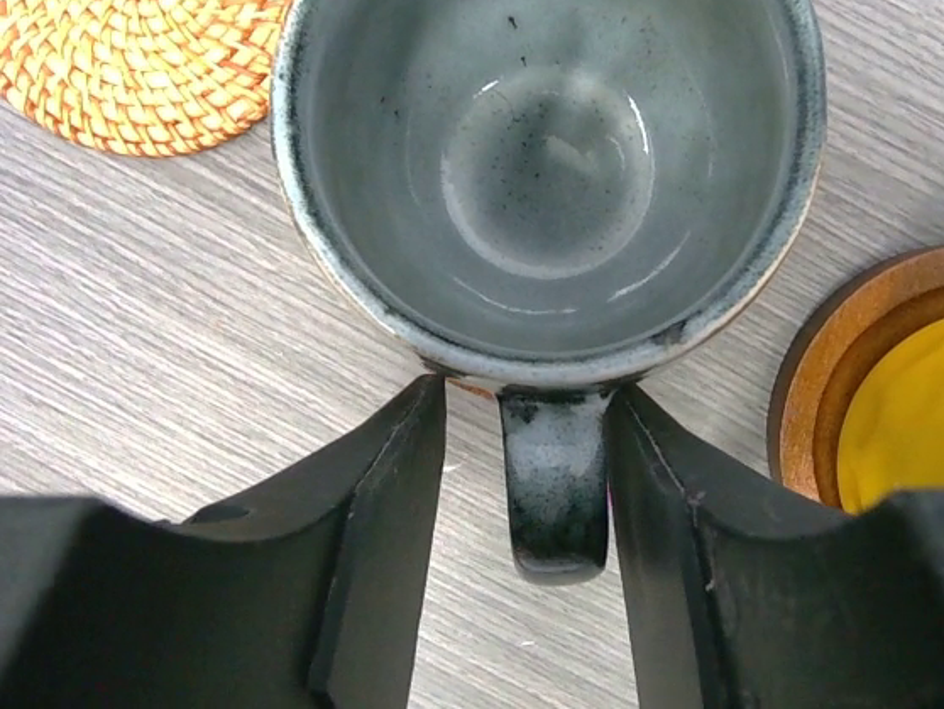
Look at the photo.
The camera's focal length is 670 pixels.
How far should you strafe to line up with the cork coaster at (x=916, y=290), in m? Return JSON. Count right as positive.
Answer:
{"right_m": 0.106}
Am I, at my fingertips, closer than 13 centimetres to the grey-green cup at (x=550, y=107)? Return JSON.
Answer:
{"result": true}
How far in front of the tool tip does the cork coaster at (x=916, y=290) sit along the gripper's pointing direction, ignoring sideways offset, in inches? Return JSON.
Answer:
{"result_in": 1.4}
